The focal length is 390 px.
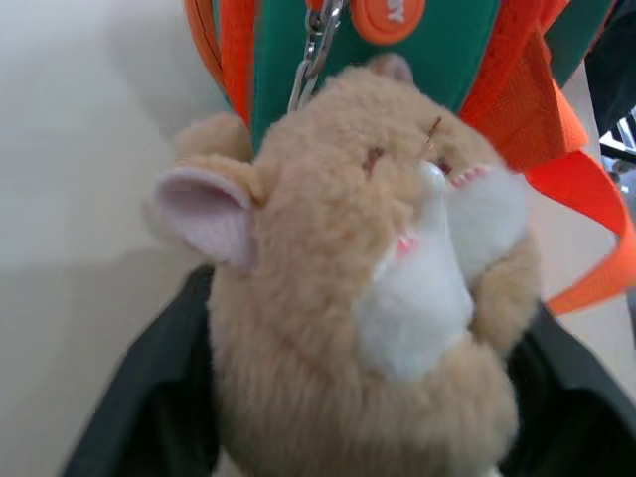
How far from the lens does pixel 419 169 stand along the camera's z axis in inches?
2.49

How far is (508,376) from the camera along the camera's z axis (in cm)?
6.7

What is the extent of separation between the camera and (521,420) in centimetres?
6.6

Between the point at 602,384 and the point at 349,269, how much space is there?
43 millimetres

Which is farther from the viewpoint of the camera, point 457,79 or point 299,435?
point 457,79

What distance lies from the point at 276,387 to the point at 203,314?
0.020 metres

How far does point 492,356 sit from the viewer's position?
0.199 ft

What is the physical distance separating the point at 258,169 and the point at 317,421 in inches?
1.65

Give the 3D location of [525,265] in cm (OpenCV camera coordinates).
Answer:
(3.5, 0.4, 6.7)

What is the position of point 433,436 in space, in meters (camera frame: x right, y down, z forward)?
(0.016, 0.028, 0.055)

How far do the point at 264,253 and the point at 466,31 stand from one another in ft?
0.208

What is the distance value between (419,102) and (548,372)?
51mm

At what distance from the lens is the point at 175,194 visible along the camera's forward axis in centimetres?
6.6

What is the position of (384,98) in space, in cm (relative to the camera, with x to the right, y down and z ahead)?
(1.2, -2.5, 7.0)

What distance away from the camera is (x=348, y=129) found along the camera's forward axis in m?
0.065

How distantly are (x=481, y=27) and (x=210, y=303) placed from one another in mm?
78

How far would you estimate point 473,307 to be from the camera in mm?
62

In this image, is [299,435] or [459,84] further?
[459,84]

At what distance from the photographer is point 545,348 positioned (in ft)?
0.205

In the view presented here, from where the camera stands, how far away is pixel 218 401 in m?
0.064
